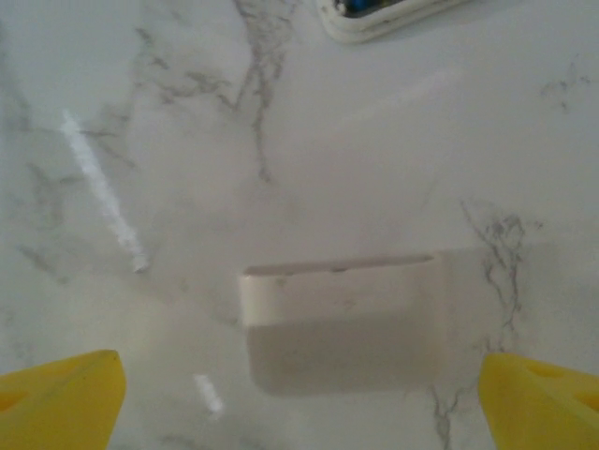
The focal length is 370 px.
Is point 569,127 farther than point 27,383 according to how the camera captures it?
Yes

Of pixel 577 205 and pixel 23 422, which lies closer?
pixel 23 422

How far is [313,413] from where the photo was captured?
4.34 inches

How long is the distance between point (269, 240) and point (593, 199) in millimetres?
90

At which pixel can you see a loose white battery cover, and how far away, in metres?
(342, 320), 0.103 metres

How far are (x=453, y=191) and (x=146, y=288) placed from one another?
9.1cm

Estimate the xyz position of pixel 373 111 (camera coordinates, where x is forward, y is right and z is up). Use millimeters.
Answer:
(98, 20, 31)

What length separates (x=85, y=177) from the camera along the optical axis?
10.3 cm

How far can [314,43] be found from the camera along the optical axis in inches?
3.80

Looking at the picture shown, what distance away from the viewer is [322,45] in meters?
0.10

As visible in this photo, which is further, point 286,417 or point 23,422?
point 286,417

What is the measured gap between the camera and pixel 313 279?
0.331 feet

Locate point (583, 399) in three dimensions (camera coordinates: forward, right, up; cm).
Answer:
(6.8, 5.3, -3.2)

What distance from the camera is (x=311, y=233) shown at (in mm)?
103

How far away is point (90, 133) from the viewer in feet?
0.33

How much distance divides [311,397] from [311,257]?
4.3 cm

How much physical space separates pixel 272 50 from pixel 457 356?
0.10 meters

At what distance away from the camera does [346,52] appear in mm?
97

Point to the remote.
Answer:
(384, 14)
